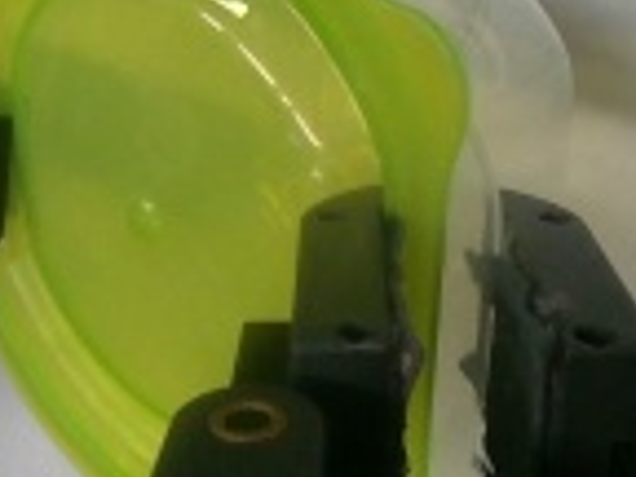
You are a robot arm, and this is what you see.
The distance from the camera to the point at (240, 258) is 13.9cm.
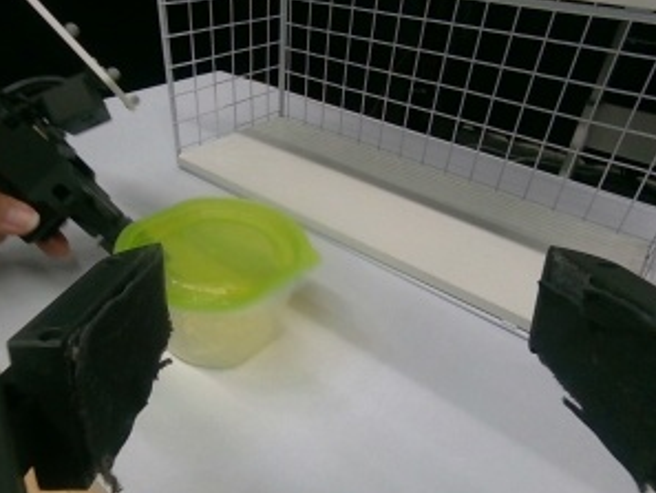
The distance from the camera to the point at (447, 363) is 28.8cm.
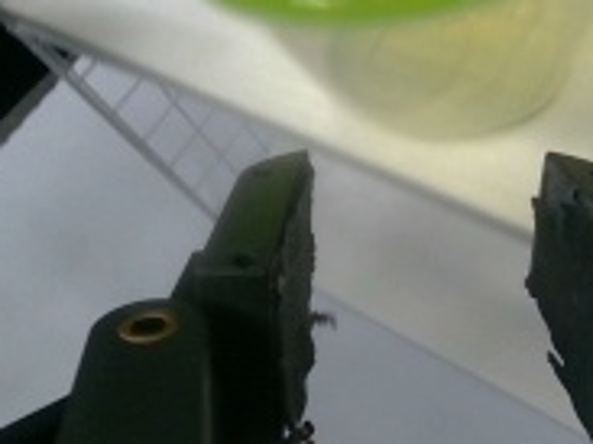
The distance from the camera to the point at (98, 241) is 47.5cm.
